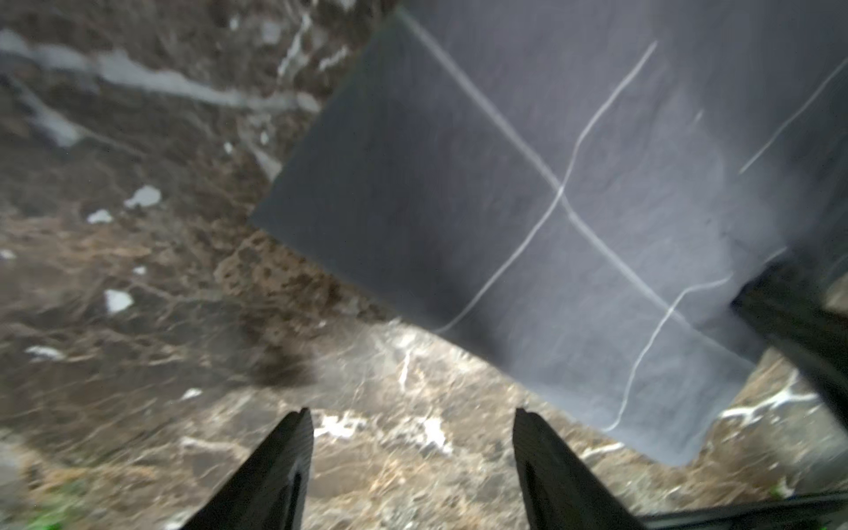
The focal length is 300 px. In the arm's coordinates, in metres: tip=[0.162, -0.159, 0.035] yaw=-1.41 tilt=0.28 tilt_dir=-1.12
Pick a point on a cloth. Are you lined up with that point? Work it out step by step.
Cloth: at (552, 172)
Where the gripper would land: (403, 373)
Gap right in the picture ≈ 0.044 m
Gap up in the picture ≈ 0.071 m
Picture right, in the arm's axes = (cos(yaw), sin(yaw)) = (cos(-1.41), sin(-1.41)) = (0.160, -0.987)
Picture up, in the arm's axes = (-sin(yaw), cos(yaw)) = (0.987, 0.160)
Move = gap right · picture right + gap up · picture up = 0.044 · (0.160, -0.987) + 0.071 · (0.987, 0.160) = (0.077, -0.032) m
Goal = tip + move = (0.162, -0.159) + (0.077, -0.032) = (0.239, -0.191) m
Distance to move = √(0.077² + (-0.032)²) = 0.083 m
Lined up (within 0.02 m)? 0.083 ≥ 0.02, so no
